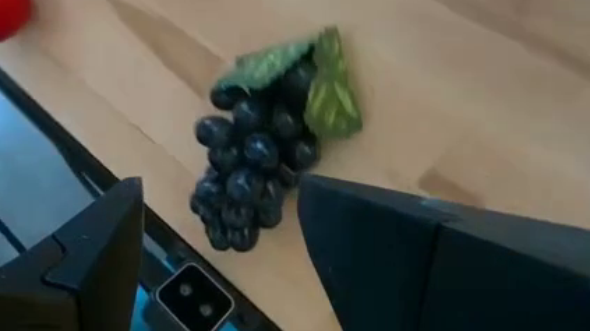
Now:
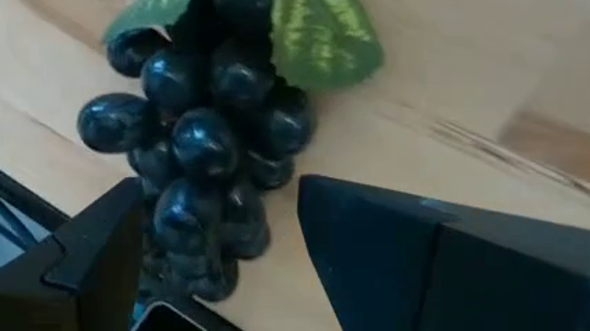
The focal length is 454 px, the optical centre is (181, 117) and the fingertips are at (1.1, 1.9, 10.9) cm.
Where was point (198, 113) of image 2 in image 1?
[260, 135]
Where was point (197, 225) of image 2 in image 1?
[249, 190]
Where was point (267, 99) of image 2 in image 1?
[297, 135]
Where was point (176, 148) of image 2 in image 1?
[245, 150]
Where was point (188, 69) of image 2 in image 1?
[259, 111]
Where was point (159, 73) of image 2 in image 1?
[245, 110]
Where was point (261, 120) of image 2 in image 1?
[291, 146]
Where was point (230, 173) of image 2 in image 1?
[271, 170]
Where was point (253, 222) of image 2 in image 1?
[275, 204]
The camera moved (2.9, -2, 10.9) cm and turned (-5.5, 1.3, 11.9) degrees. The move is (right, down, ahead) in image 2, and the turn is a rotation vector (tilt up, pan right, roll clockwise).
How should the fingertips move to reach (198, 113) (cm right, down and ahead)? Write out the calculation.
In image 1: (260, 135)
Lens distortion: small
Corrected for the turn = (260, 135) rotated by (5.5, -1.3, -11.9) degrees = (247, 76)
Parallax in x = 247 - 198 = 49 px
Pixels from centre = 247 - 181 = 66 px
Depth = (focal length · move right - pixels from centre · move ahead) / parallax = (454 · 2.9 - 66 · 10.9) / 49 = (1316.6 - 719.4) / 49 = 597.2 / 49 = 12.2 cm
Right of the camera = (x - centre x) · depth / focal length = (198 - 181) · 12.2 / 454 = 0.5 cm
Down from the camera = (y - centre y) · depth / focal length = (113 - 117) · 12.2 / 454 = -0.1 cm
Offset = (right, down, depth) - fingertips = (0.5, -0.1, 12.2) - (1.1, 1.9, 10.9) = (-0.6, -2.0, 1.3) cm
Between the fingers? no
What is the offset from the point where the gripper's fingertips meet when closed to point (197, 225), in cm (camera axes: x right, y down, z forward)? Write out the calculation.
In image 1: (249, 190)
Lens distortion: small
Corrected for the turn = (249, 190) rotated by (5.5, -1.3, -11.9) degrees = (247, 132)
Parallax in y = 132 - 225 = -93 px
Pixels from centre = 132 - 117 = 15 px
Depth = (focal length · move down - pixels from centre · move ahead) / parallax = (454 · (-2) - 15 · 10.9) / (-93) = (-908 - 163.5) / (-93) = -1071.5 / (-93) = 11.5 cm
Right of the camera = (x - centre x) · depth / focal length = (197 - 181) · 11.5 / 454 = 0.4 cm
Down from the camera = (y - centre y) · depth / focal length = (225 - 117) · 11.5 / 454 = 2.7 cm
Offset = (right, down, depth) - fingertips = (0.4, 2.7, 11.5) - (1.1, 1.9, 10.9) = (-0.7, 0.8, 0.6) cm
Between the fingers? maybe
